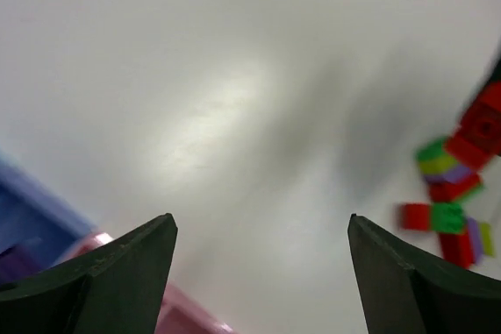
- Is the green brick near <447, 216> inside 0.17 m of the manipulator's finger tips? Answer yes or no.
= No
